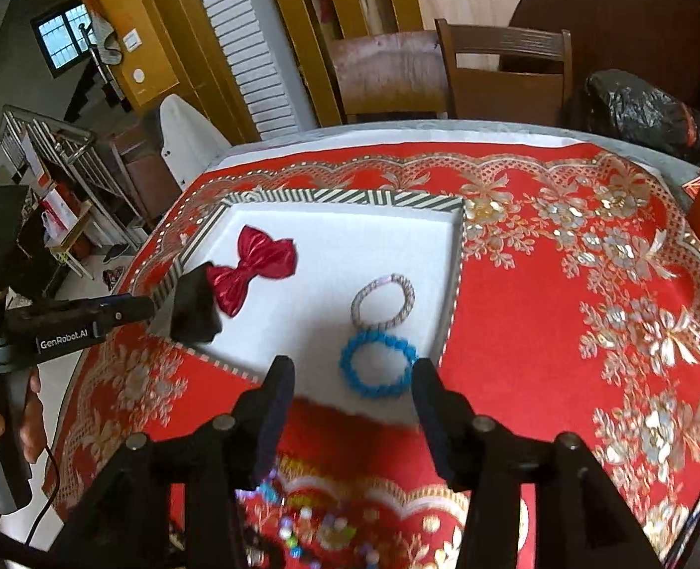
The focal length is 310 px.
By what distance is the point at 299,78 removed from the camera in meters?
1.01

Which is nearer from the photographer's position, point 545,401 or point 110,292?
point 545,401

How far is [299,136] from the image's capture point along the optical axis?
56.2cm

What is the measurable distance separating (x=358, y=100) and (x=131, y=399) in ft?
3.23

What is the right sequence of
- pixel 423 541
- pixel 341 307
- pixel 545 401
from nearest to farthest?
pixel 423 541, pixel 545 401, pixel 341 307

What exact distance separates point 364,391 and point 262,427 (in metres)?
0.16

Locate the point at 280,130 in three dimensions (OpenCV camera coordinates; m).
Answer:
(-0.279, -0.614, 1.084)

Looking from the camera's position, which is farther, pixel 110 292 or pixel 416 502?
pixel 110 292

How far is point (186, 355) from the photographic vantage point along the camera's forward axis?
0.30 metres

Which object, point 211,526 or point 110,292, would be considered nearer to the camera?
point 211,526

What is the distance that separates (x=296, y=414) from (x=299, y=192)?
0.26 meters

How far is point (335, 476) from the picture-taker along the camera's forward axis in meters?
0.20

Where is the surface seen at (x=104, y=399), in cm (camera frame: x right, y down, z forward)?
(-32.6, 15.3, 28.5)

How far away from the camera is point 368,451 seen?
206mm

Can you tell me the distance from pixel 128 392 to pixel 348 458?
282mm

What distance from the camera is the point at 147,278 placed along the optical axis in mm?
407

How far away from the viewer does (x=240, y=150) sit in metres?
0.60

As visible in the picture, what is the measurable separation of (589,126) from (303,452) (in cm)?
87.6

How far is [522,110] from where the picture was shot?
66.1 cm

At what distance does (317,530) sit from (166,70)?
52.88 inches

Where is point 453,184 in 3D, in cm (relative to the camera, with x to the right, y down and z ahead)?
(13.5, -13.0, 36.5)

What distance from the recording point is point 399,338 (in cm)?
25.4

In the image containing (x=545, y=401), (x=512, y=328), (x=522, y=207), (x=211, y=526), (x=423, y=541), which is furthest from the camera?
(x=522, y=207)
